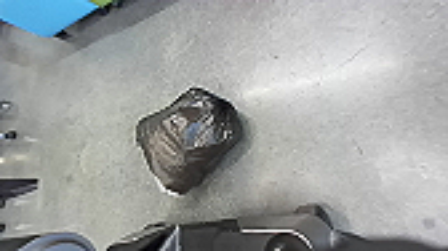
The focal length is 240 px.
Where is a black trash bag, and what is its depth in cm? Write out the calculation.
Position in the image: (188, 134)
Opposite edges: (150, 164), (236, 111)
Size in the image = √((236 − 150)² + (164 − 111)²) = 101 px
True size ≈ 33.3 cm
Distance = focal length × true size / size in the image = 240 × 33.3 / 101 = 79.1 cm
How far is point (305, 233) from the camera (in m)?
0.482
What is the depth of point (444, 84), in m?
0.624
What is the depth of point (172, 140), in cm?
75.1
